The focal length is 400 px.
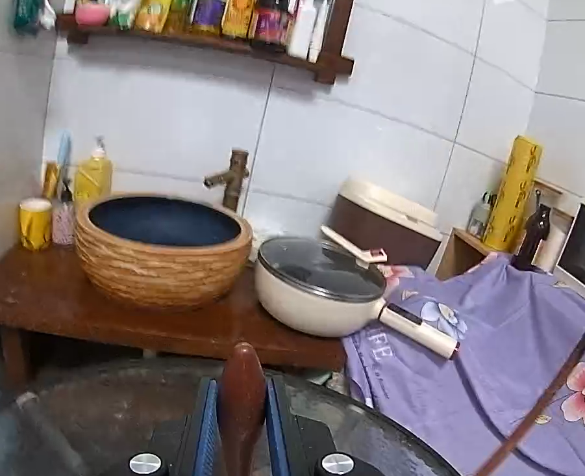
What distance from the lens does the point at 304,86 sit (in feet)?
3.35

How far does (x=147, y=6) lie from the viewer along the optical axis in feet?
2.59

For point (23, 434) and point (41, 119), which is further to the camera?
point (41, 119)

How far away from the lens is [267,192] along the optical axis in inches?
43.36

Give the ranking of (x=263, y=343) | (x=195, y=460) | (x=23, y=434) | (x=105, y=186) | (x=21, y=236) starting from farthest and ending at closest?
(x=105, y=186) > (x=21, y=236) > (x=263, y=343) > (x=23, y=434) > (x=195, y=460)

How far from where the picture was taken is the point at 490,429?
0.67m

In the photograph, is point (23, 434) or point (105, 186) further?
point (105, 186)

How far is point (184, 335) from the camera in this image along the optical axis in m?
0.68

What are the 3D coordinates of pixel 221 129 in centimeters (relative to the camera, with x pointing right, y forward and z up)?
(-18.0, 101.7, 28.8)

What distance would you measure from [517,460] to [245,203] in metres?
0.93

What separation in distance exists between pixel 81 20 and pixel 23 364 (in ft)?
2.62

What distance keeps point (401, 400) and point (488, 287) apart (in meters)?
0.44

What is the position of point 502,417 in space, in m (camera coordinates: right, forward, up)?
(0.444, 0.677, -0.348)

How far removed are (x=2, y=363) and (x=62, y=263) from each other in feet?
1.01

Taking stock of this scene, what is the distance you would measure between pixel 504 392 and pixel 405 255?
0.41 m

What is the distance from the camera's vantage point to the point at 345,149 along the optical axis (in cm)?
110.5

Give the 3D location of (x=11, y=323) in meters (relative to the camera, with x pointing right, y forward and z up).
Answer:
(-0.524, 0.599, -0.149)

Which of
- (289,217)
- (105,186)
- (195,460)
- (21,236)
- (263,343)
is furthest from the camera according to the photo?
(289,217)

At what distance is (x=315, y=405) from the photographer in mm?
601

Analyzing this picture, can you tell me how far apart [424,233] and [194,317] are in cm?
59.6

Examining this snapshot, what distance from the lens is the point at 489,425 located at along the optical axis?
67.6 cm

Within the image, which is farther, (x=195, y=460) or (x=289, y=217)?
(x=289, y=217)

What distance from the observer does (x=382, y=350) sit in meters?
0.79
